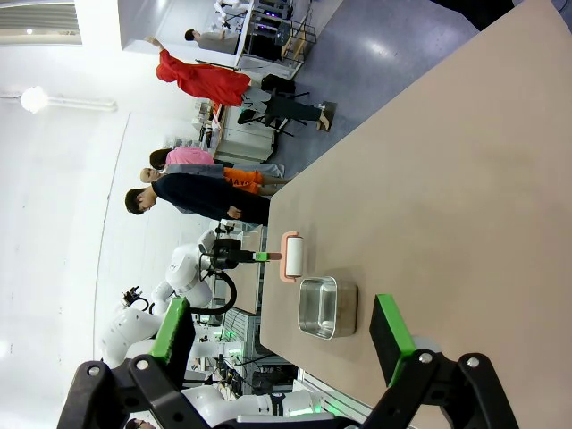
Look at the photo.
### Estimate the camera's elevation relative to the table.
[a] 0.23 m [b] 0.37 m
[b]

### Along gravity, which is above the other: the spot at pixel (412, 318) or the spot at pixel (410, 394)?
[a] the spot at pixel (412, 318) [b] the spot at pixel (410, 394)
[b]

